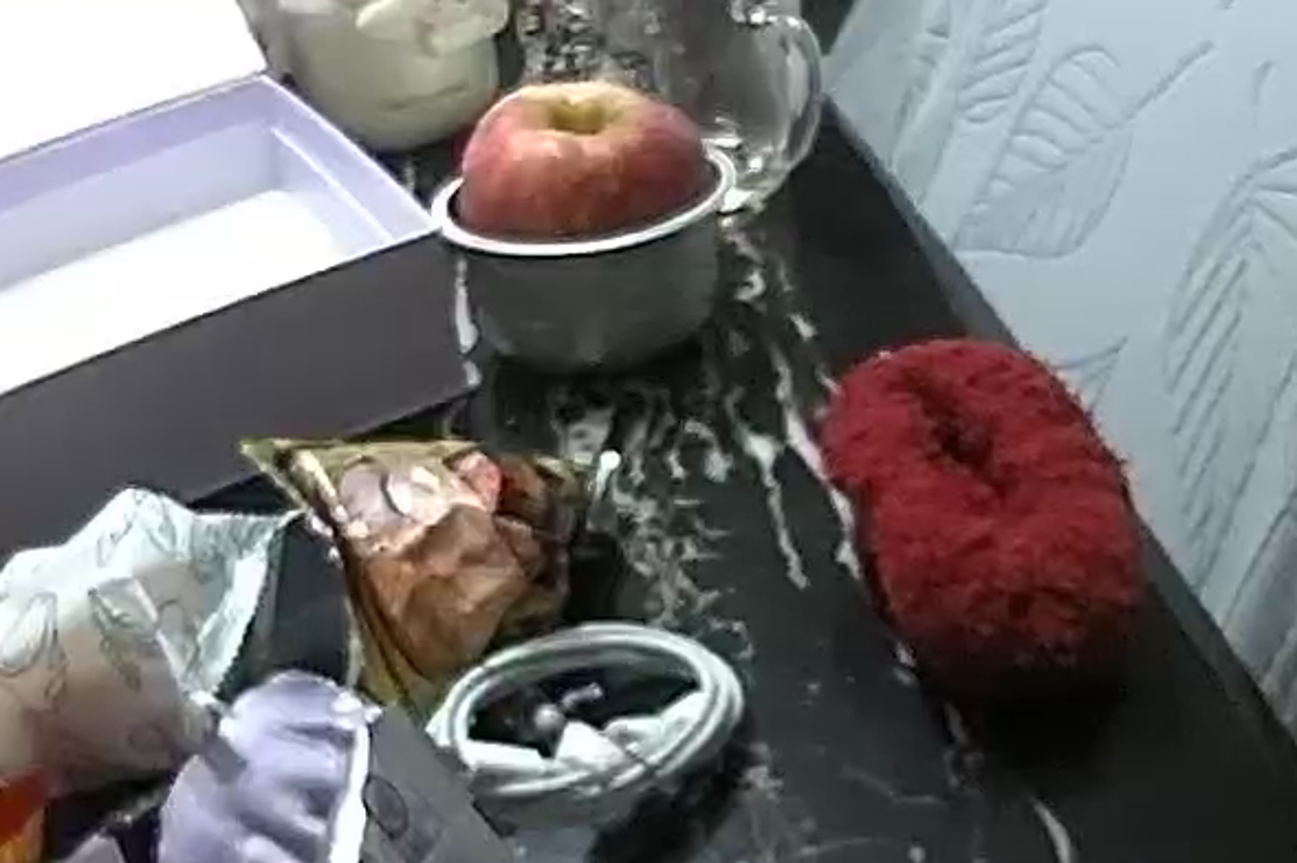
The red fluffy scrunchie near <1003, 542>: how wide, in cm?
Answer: 6 centimeters
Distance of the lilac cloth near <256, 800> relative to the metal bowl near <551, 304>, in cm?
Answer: 19 centimeters
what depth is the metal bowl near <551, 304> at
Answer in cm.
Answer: 40 centimeters
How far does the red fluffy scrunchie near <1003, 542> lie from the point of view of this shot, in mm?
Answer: 293 millimeters
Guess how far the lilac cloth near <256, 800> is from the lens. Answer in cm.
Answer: 26 centimeters
